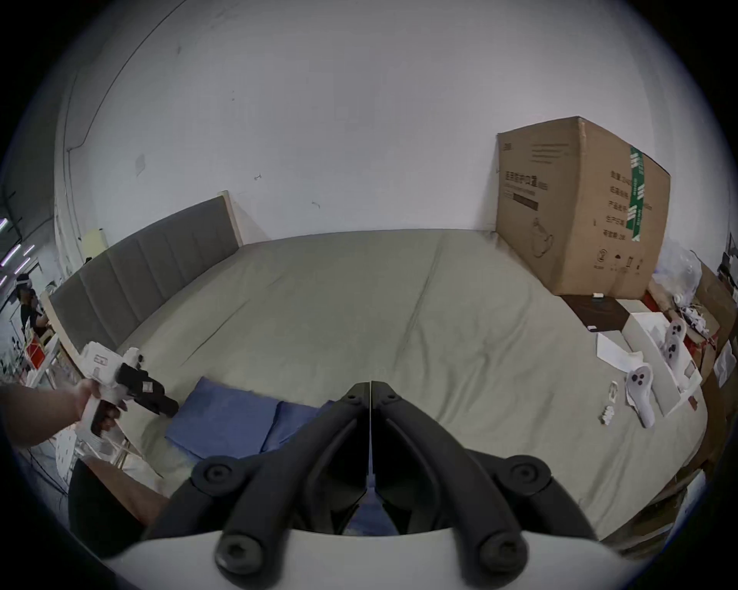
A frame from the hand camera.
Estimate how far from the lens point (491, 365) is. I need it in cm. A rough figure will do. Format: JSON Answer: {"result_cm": 34}
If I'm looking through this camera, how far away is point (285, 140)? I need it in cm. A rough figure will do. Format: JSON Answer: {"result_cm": 89}
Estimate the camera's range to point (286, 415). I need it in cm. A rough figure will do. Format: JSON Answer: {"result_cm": 29}
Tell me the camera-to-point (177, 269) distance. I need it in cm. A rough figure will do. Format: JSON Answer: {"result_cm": 78}
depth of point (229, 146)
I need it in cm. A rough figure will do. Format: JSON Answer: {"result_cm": 91}
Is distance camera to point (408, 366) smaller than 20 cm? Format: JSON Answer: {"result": false}
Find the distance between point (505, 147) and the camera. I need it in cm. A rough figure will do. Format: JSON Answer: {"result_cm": 69}
